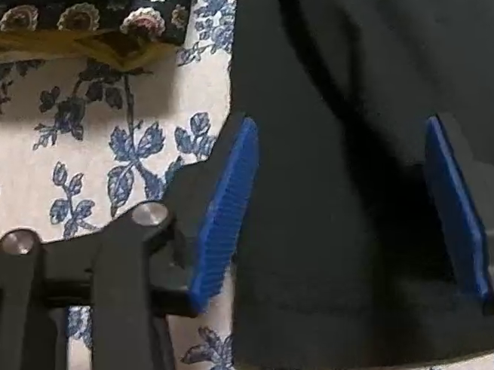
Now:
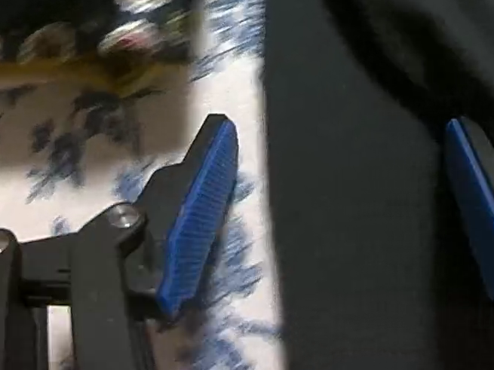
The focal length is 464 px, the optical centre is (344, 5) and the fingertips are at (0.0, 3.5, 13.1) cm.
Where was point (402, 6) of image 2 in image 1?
[337, 25]
